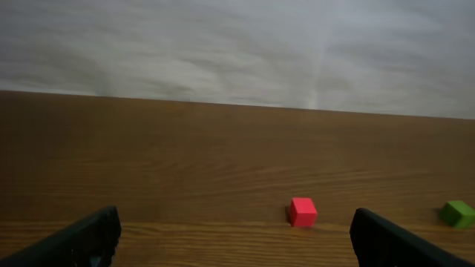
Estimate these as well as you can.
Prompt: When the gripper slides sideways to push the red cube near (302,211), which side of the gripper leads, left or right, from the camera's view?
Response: Right

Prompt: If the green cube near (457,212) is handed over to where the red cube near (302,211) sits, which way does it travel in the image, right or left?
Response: Left

